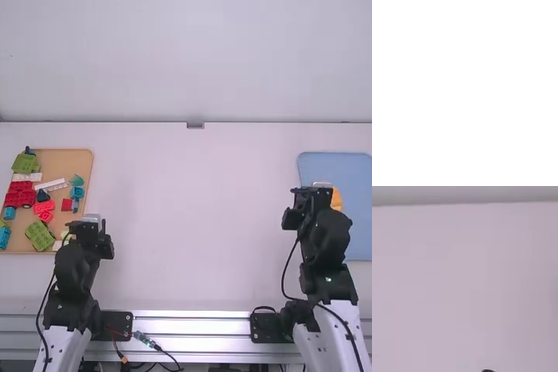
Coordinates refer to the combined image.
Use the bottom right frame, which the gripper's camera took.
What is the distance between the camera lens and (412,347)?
38.1 centimetres

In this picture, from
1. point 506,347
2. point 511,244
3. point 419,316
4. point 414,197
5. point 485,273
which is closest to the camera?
point 506,347

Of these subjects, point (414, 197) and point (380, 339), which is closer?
point (380, 339)

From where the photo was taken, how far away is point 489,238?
49.0cm

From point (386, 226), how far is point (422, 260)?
91 millimetres

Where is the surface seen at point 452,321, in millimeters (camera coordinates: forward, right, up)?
(401, -14, -46)

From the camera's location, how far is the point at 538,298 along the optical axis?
1.374 feet

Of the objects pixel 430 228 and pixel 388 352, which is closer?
pixel 388 352

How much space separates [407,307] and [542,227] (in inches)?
8.63

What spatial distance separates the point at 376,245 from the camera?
48.7cm

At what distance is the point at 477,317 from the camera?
0.40m

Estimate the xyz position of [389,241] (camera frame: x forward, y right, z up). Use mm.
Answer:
(492, -102, 51)

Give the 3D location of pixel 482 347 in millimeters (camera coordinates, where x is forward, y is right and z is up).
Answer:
(378, 18, -70)

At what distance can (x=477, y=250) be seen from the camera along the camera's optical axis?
0.47m

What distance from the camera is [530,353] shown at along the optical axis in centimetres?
37.1

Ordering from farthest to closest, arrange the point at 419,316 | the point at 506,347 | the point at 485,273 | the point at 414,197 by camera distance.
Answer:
1. the point at 414,197
2. the point at 485,273
3. the point at 419,316
4. the point at 506,347

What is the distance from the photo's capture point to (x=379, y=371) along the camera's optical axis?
364 millimetres

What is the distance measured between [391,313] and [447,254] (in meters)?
0.11

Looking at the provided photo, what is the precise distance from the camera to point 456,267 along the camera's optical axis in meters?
0.46

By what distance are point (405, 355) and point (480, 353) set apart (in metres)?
0.08

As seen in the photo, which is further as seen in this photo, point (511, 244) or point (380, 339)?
point (511, 244)

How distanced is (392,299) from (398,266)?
0.176 ft

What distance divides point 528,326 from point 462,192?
256 mm
